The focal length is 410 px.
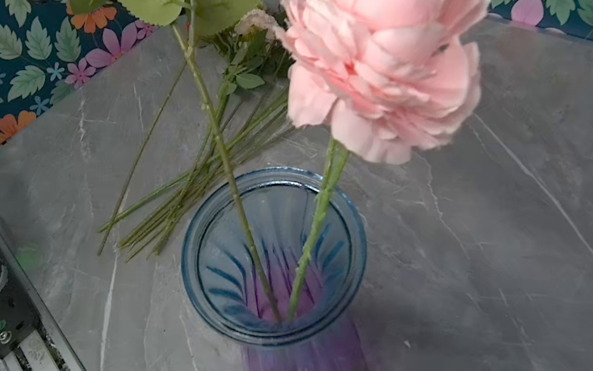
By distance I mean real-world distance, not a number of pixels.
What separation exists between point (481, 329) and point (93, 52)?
2.556ft

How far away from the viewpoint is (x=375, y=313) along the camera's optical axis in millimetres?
421

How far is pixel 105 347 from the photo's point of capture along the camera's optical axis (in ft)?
1.38

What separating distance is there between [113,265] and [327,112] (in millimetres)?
423

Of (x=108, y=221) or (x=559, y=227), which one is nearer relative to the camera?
(x=559, y=227)

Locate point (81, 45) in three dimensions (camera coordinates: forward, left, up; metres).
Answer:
(0.744, 0.426, 0.262)

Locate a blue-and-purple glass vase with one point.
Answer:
(279, 217)

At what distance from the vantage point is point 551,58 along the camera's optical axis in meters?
0.60

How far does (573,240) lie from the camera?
44.7cm

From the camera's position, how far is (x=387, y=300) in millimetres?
427

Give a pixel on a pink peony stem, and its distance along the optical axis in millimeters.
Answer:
[385,53], 127 millimeters

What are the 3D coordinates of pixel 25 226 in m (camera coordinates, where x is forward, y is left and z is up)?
(0.525, 0.379, -0.054)

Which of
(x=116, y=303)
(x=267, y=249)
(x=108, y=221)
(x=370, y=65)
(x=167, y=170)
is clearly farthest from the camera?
(x=167, y=170)

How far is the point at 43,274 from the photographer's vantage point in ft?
1.57

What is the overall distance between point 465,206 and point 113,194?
442 mm

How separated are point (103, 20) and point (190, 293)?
29.04 inches

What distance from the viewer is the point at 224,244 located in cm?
24.9

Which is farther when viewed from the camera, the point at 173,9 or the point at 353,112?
the point at 173,9

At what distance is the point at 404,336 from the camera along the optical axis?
0.41m
